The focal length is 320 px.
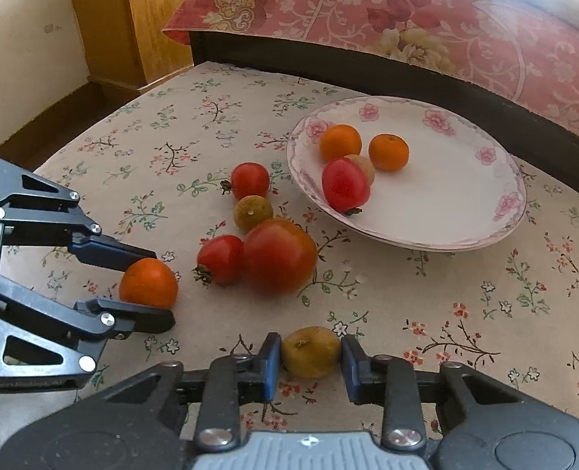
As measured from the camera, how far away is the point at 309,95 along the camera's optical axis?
346mm

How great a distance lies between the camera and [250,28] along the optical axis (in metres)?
0.37

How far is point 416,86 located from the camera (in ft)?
0.97

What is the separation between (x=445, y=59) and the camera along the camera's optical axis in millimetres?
259

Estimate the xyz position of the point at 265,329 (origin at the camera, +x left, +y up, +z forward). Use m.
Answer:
(0.014, -0.052, 0.173)

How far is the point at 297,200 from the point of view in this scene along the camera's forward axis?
0.772 feet

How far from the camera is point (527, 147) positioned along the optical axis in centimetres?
25.1

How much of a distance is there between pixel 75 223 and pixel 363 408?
0.18 metres

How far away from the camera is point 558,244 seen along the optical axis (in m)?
0.19

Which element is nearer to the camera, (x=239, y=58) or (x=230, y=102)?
(x=230, y=102)

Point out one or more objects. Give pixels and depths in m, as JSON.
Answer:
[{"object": "plate", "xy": [470, 231], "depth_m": 0.190}, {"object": "orange", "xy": [148, 283], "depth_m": 0.163}, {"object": "brown fruit", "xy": [311, 352], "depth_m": 0.129}]

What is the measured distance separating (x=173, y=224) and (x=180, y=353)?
0.10 meters

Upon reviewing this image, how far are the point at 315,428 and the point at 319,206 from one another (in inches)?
4.73

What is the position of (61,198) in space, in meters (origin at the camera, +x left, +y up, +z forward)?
(0.131, 0.025, 0.151)

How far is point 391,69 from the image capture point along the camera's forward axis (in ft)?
0.99

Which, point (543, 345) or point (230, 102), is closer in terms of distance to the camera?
point (543, 345)

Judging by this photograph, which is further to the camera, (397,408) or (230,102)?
(230,102)

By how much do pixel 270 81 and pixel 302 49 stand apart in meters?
0.06
